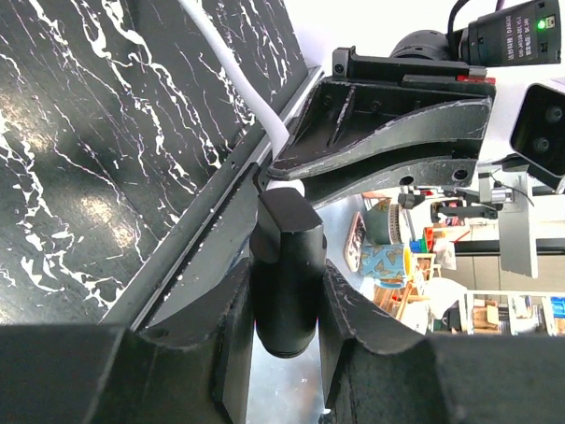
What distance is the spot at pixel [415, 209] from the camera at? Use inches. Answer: Its depth is about 55.2 inches.
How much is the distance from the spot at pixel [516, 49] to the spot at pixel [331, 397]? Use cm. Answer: About 25.7 centimeters, straight-line.
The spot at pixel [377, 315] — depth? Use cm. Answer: Estimated at 8.8 centimeters.
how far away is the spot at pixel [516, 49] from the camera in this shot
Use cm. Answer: 23.6 centimeters.
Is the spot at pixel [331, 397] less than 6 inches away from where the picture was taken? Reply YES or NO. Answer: YES
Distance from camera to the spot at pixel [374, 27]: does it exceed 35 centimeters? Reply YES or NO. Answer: YES
